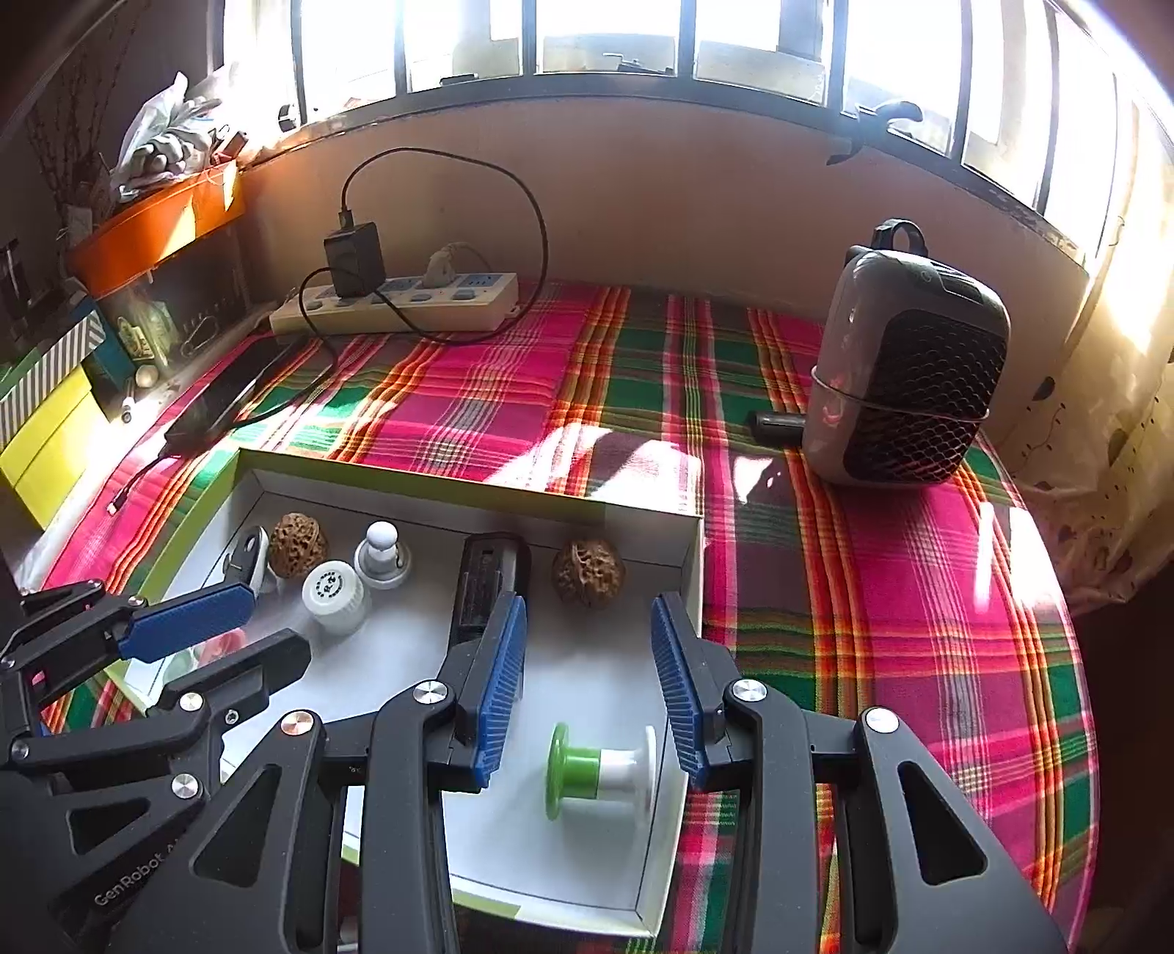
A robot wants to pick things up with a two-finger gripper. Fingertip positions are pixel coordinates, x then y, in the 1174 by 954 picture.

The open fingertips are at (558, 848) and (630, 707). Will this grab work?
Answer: Yes

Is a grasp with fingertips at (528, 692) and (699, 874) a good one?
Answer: No

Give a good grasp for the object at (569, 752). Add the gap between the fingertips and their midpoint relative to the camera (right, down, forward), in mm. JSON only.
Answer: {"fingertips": [[525, 833], [665, 721]], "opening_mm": 61, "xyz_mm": [5, 93, 125]}

